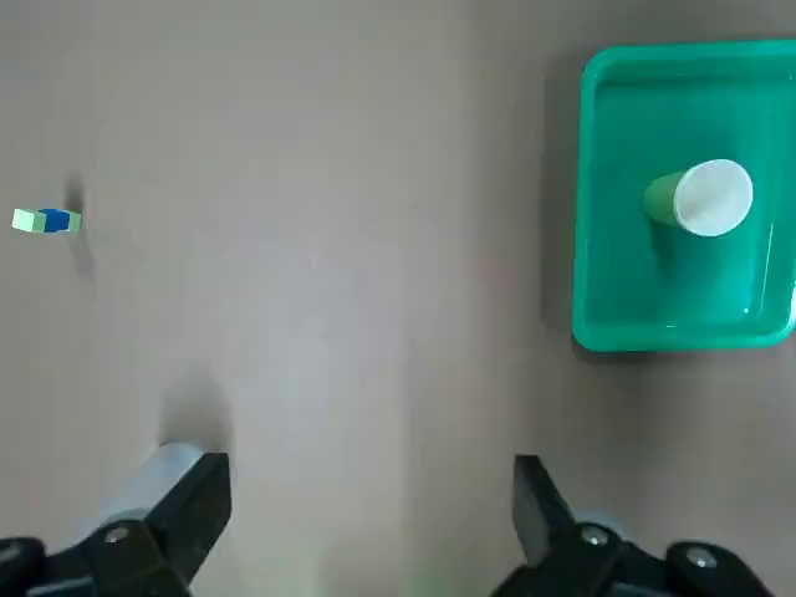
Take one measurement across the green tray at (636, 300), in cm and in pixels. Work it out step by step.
Actual span ≈ 34.0 cm
Edges: (682, 44), (682, 351)
Span in the image = 351 - 44 = 307 px
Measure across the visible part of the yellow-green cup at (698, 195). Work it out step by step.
Actual span ≈ 6.8 cm
Edges: (689, 168), (712, 237)
Span in the image = √((712 - 689)² + (237 - 168)²) = 73 px
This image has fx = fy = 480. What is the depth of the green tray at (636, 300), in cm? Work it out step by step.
Depth = focal length · actual span / span in the image = 480 · 34.0 / 307 = 53.2 cm
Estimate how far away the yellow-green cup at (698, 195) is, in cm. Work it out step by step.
Depth = focal length · actual span / span in the image = 480 · 6.8 / 73 = 44.7 cm
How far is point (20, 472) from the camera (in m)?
0.653
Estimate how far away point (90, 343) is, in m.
0.612
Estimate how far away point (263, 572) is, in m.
0.680
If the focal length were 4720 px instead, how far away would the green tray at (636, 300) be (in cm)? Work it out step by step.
Depth = focal length · actual span / span in the image = 4720 · 34.0 / 307 = 522.7 cm
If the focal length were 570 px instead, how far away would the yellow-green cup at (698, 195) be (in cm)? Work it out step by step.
Depth = focal length · actual span / span in the image = 570 · 6.8 / 73 = 53.1 cm
